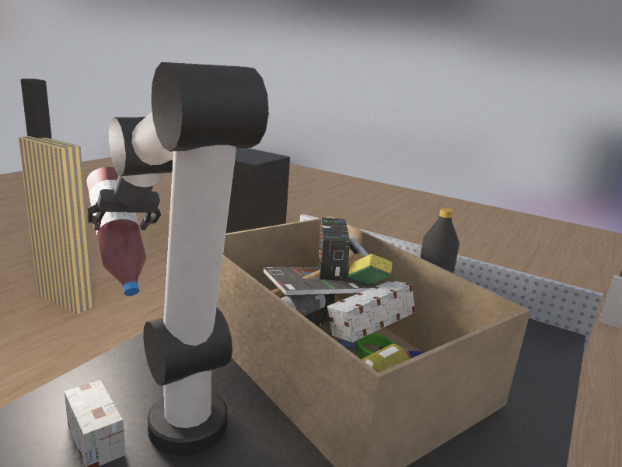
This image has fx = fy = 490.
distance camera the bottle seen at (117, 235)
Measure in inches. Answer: 40.5
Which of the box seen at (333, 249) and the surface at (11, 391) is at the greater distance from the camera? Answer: surface at (11, 391)
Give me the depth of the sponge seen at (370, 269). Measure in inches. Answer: 41.7
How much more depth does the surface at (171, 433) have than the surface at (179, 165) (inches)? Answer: 7.3
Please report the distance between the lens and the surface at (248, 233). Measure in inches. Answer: 47.7
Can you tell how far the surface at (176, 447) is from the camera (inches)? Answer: 31.8
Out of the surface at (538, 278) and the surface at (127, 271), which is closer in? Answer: surface at (127, 271)
